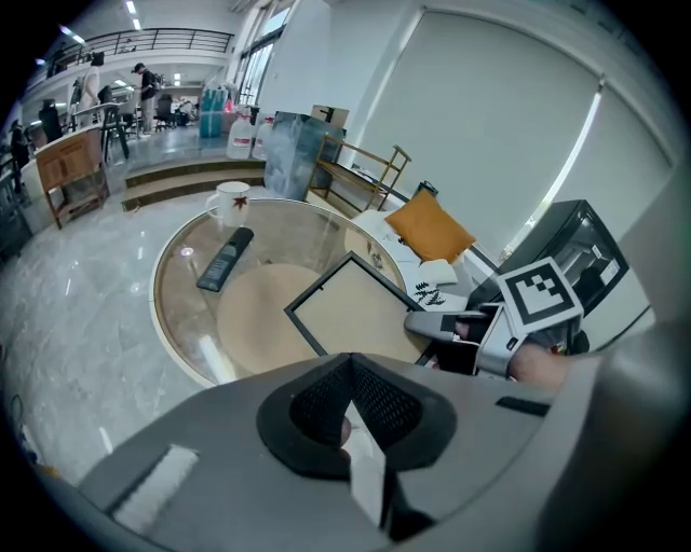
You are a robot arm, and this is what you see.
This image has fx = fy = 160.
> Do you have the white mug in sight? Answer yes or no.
yes
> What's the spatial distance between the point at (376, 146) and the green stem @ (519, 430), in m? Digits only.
green stem not found
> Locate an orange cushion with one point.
(429, 229)
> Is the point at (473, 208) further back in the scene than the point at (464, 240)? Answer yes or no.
yes
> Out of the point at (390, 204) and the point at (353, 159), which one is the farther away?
point at (353, 159)
